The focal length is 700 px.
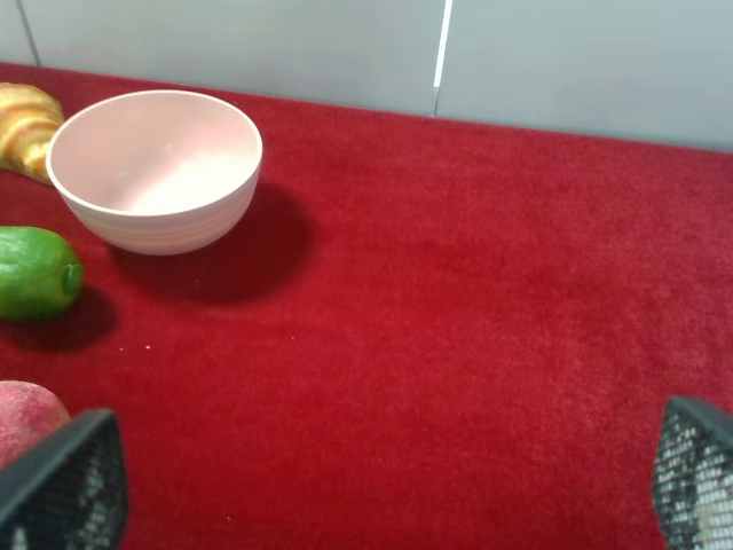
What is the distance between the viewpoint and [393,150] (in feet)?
2.058

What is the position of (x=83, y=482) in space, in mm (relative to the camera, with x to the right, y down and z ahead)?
(-43, 31, 105)

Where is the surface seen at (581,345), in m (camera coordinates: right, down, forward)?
(0.148, 0.048, 0.488)

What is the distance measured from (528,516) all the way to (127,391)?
0.253 m

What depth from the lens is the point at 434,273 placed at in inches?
20.71

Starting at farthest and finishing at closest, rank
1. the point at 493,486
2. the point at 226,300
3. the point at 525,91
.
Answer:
1. the point at 525,91
2. the point at 226,300
3. the point at 493,486

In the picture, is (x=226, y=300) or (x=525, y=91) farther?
(x=525, y=91)

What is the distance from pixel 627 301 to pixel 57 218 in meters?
0.436

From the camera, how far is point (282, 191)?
0.578 meters

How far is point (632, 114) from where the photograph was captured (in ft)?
2.229

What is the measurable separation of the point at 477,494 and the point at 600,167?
1.137ft

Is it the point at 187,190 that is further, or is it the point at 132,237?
the point at 187,190

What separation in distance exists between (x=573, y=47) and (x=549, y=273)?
235 millimetres

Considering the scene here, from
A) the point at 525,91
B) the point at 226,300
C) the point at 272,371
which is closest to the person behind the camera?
the point at 272,371

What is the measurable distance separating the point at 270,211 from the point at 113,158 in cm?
12.5

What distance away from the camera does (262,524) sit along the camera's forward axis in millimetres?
386

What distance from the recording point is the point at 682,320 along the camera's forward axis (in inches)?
20.07

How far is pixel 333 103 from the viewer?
708 mm

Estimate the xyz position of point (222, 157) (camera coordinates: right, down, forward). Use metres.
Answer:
(-0.115, -0.094, 0.553)

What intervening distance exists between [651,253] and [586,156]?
0.412 feet

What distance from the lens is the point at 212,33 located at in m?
0.670

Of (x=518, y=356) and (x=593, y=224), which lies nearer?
(x=518, y=356)

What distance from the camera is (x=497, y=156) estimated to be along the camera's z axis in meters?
0.630
